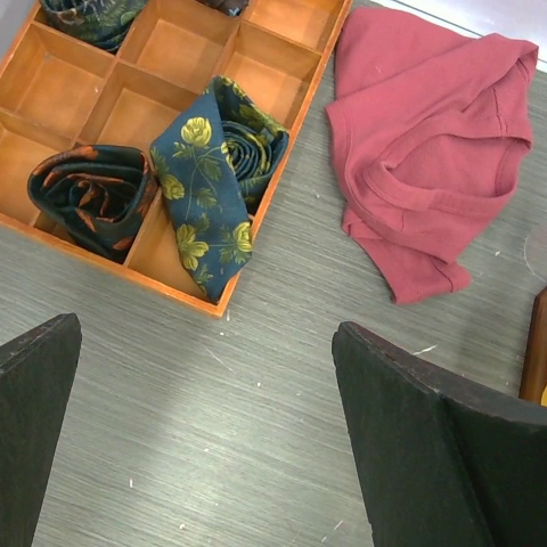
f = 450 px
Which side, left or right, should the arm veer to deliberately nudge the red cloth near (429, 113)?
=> Right
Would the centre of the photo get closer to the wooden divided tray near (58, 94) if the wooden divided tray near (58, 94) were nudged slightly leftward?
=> No
